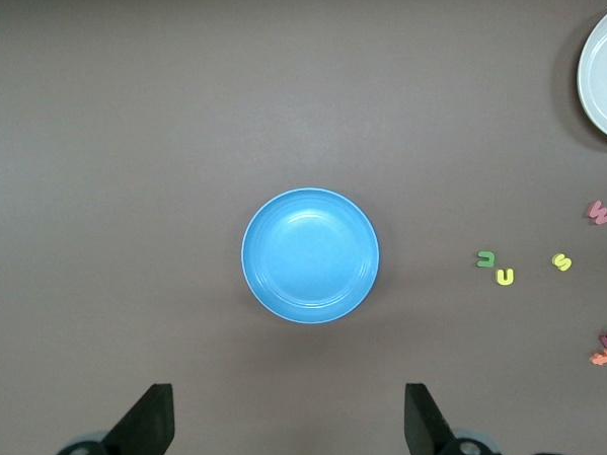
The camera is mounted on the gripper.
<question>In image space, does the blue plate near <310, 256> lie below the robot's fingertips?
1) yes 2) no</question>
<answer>2) no</answer>
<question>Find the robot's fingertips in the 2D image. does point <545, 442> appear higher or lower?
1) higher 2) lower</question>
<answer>2) lower</answer>
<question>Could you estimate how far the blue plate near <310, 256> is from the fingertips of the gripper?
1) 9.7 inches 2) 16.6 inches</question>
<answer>2) 16.6 inches</answer>
